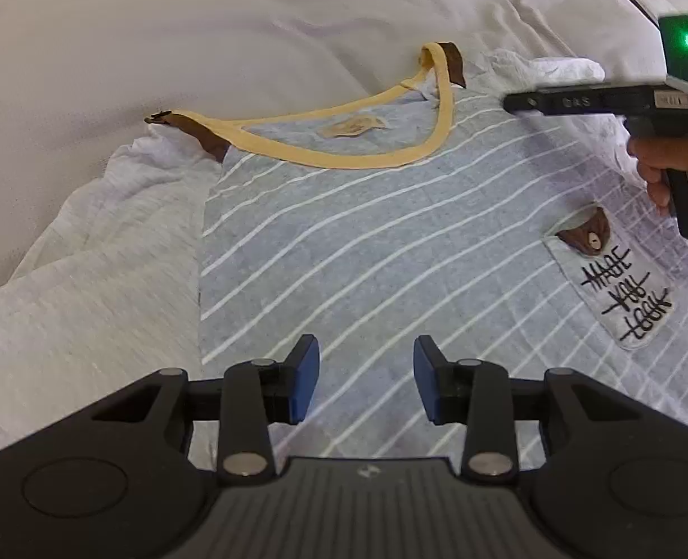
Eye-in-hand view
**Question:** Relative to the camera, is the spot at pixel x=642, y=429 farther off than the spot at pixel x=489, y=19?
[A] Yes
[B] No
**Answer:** B

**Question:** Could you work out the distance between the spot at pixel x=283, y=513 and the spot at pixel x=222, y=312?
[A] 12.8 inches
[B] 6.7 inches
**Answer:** B

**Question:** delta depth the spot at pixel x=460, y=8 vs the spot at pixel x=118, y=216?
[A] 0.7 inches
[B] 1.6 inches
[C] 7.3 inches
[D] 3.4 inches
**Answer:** C

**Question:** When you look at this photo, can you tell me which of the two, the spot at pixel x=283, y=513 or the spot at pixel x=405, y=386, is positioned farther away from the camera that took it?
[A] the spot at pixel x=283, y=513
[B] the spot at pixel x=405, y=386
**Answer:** B

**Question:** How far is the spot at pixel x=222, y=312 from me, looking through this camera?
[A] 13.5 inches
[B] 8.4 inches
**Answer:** B

